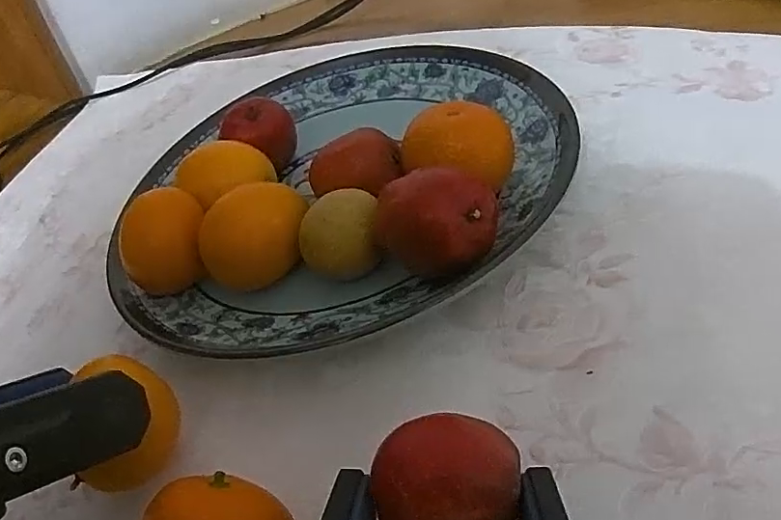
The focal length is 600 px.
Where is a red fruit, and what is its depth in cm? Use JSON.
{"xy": [449, 471], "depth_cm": 11.0}
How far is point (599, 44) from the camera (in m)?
0.264
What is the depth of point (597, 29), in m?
0.277
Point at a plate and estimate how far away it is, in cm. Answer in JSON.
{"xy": [379, 88], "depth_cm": 25.2}
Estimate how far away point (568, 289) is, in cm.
16.6
